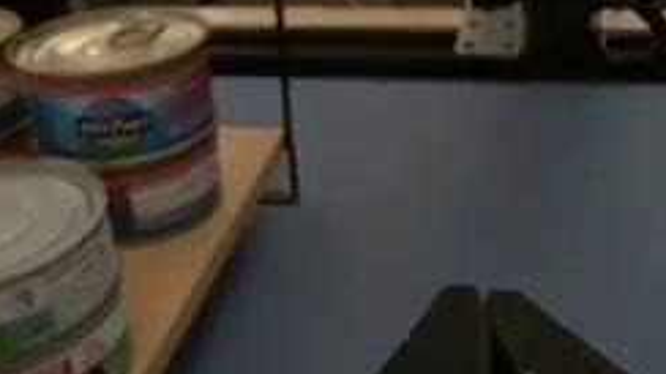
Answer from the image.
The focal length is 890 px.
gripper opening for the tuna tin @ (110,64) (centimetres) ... 7.5
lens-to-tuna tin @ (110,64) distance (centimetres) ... 36.3
